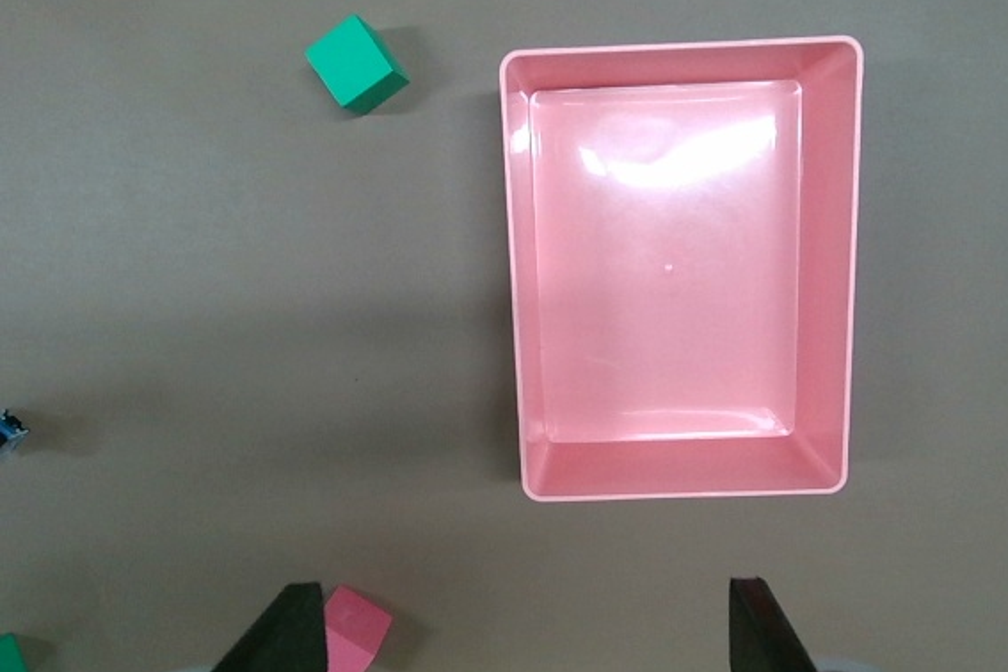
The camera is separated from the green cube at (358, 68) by 19.8 inches.
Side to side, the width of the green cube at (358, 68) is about 2.0 inches.
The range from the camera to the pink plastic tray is 22.0 inches.
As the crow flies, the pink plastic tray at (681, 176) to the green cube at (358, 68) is 10.3 inches.
